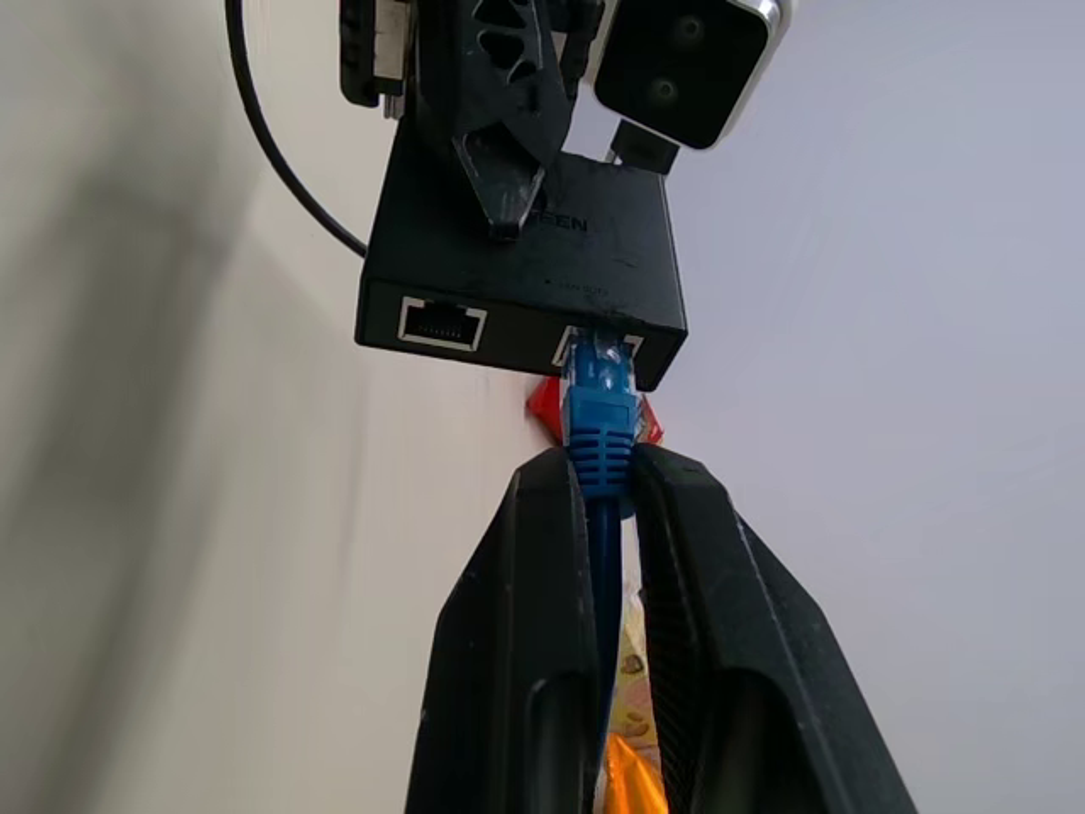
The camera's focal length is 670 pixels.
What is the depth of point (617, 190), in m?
0.142
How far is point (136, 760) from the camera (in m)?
0.163
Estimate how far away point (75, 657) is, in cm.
15.7
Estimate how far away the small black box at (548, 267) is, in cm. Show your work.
Real size ≈ 5.9 cm
Opposite edges: (374, 229), (680, 296)
Apparent size = √((680 - 374)² + (296 - 229)²) = 313 px
Distance = focal length · real size / apparent size = 670 · 5.9 / 313 = 12.6 cm
